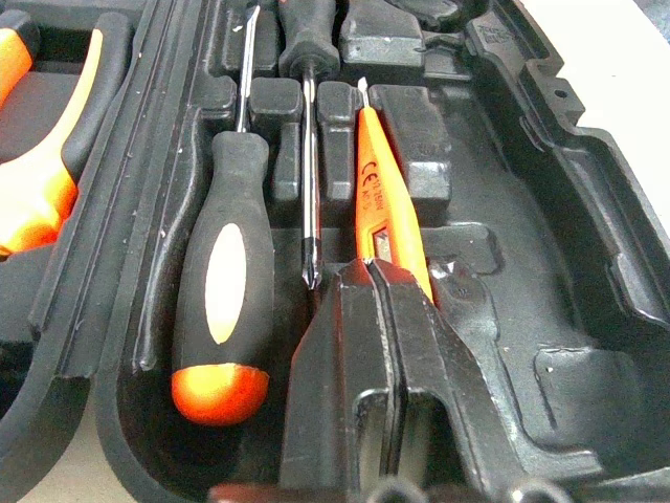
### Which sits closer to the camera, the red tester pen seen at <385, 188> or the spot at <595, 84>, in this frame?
The red tester pen seen at <385, 188> sits closer.

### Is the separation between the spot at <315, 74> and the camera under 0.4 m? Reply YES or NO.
YES

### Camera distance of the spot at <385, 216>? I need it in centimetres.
That's 11.2 cm.

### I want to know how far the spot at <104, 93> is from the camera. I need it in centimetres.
Approximately 12.5 cm.

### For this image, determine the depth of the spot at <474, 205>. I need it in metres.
Roughly 0.143 m from the viewpoint.

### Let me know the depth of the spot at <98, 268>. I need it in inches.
3.7 in from the camera.

